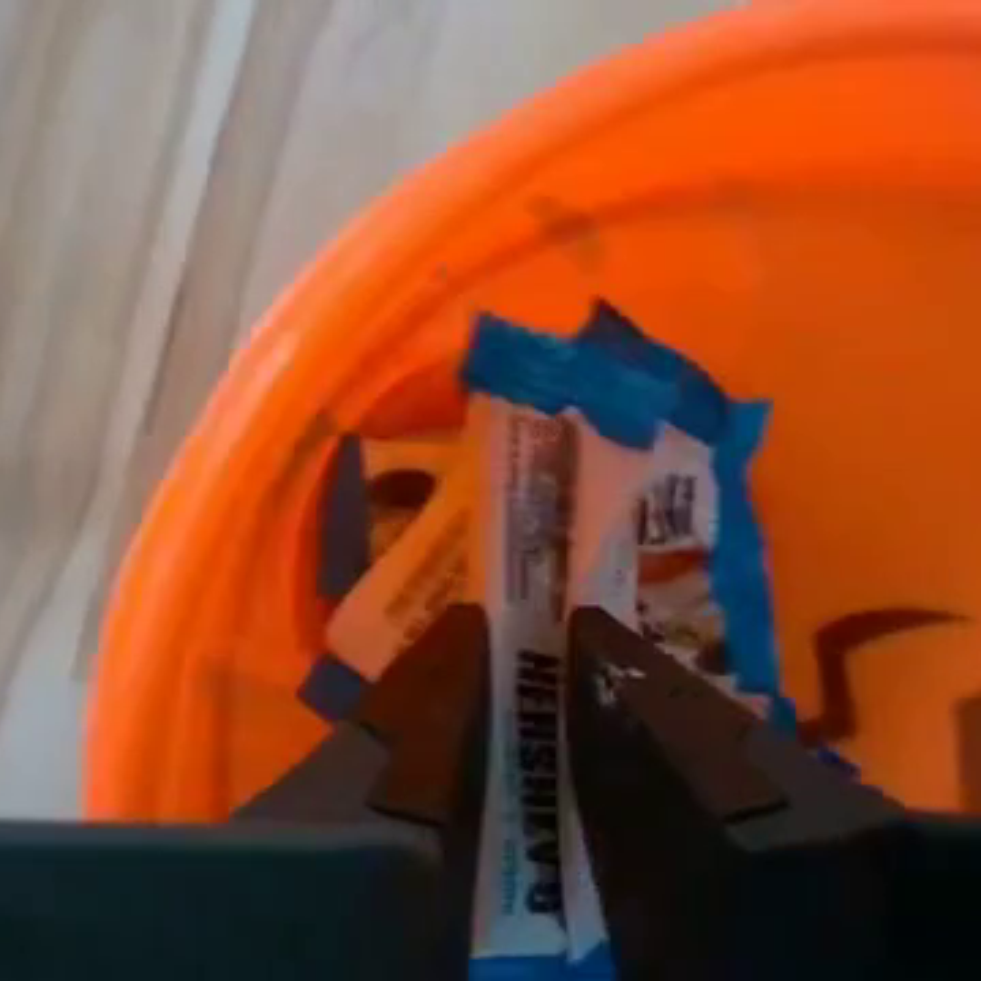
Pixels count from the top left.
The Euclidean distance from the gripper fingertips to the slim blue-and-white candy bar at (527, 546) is 2.0 centimeters.
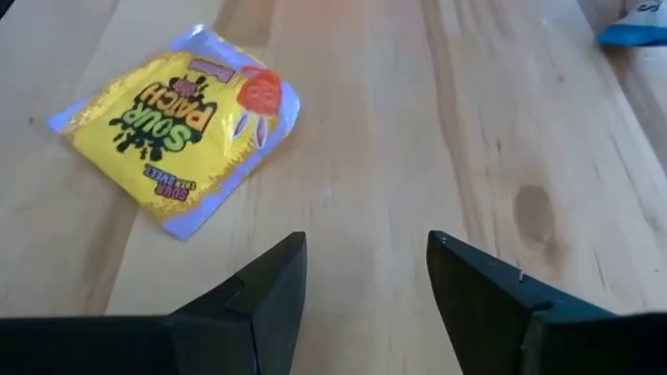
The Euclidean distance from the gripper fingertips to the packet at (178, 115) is 8.8 centimeters.
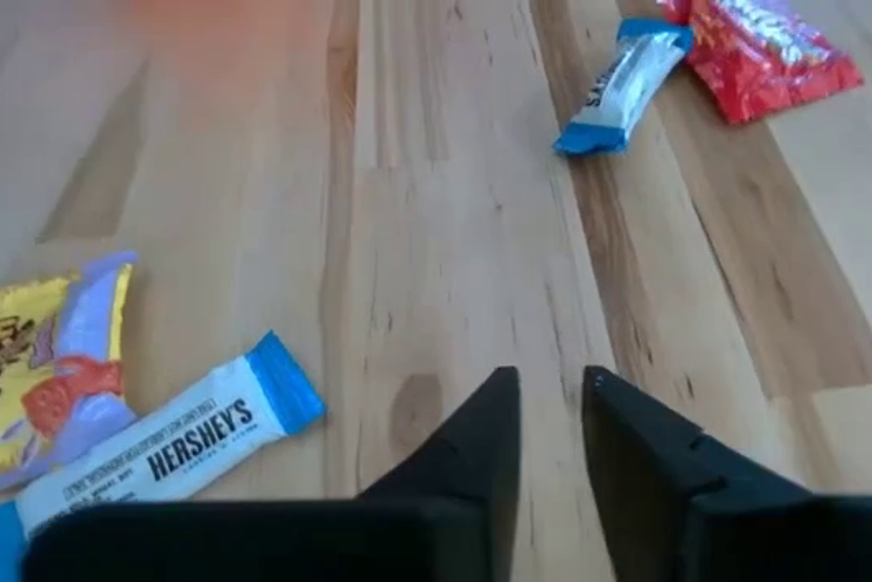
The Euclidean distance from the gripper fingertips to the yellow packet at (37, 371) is 16.0 centimeters.
